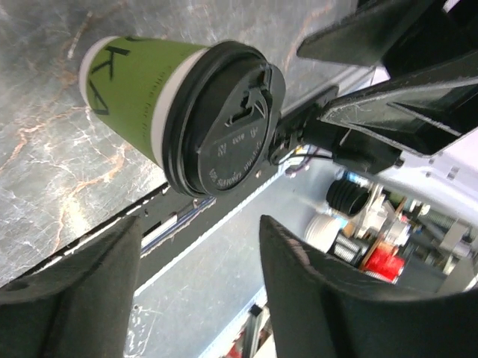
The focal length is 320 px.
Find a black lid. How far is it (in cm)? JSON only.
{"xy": [231, 91], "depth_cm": 15.1}
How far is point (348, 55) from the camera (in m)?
0.224
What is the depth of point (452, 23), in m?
0.197
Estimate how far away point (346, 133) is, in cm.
45.9
